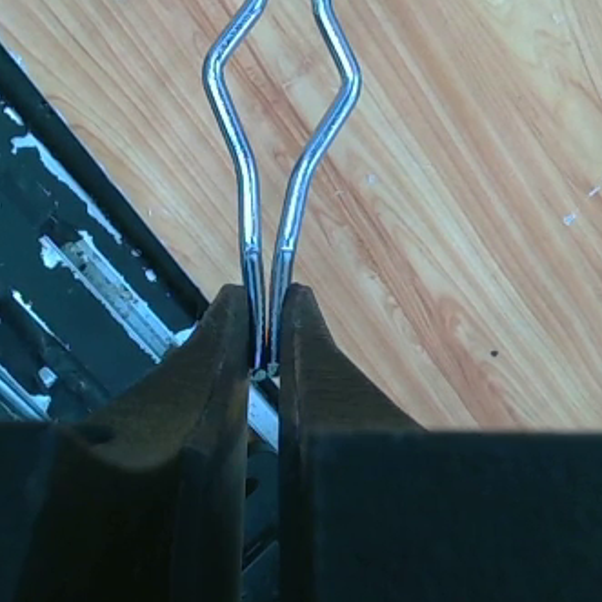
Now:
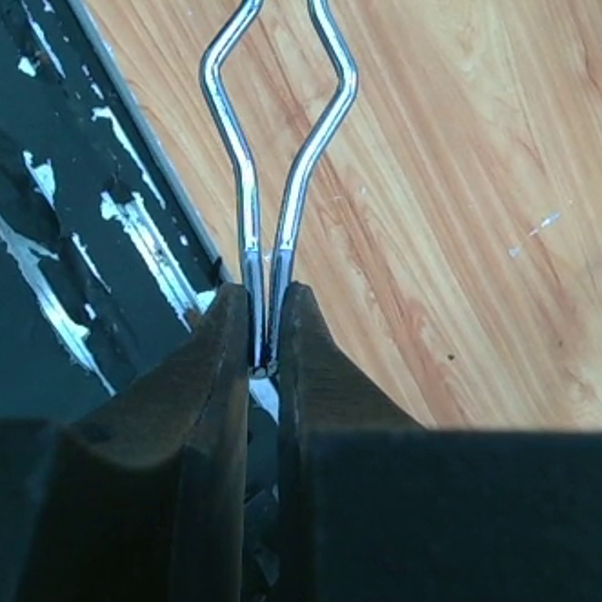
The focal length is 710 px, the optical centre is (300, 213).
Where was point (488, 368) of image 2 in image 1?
[541, 357]
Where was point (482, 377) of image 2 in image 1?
[534, 368]
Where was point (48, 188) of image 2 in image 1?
out of view
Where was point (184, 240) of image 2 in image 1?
[151, 276]
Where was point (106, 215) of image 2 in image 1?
[50, 263]
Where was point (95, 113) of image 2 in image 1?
[15, 144]
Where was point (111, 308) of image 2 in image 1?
[74, 366]
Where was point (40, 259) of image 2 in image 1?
out of view
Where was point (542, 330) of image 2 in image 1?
out of view
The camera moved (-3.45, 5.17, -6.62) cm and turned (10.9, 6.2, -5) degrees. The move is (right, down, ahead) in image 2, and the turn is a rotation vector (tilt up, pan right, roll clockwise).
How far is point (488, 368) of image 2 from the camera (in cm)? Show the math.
Match in image 1: (541, 357)
Lens distortion: small
With the camera's turn undone = (541, 357) rotated by (-10.9, -6.2, 5) degrees = (450, 517)
Disparity in y = 517 - 368 = 149 px
Pixels from centre = 517 - 213 = 304 px
Depth = (focal length * move down - pixels from centre * move ahead) / disparity = (710 * 5.17 - 304 * (-6.62)) / 149 = (3670.7 - (-2012.48)) / 149 = 5683.18 / 149 = 38.1 cm
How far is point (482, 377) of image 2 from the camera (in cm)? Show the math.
Match in image 1: (534, 368)
Lens distortion: small
With the camera's turn undone = (534, 368) rotated by (-10.9, -6.2, 5) degrees = (443, 528)
Disparity in y = 528 - 377 = 151 px
Pixels from centre = 528 - 213 = 315 px
Depth = (focal length * move down - pixels from centre * move ahead) / disparity = (710 * 5.17 - 315 * (-6.62)) / 151 = (3670.7 - (-2085.3)) / 151 = 5756 / 151 = 38.1 cm
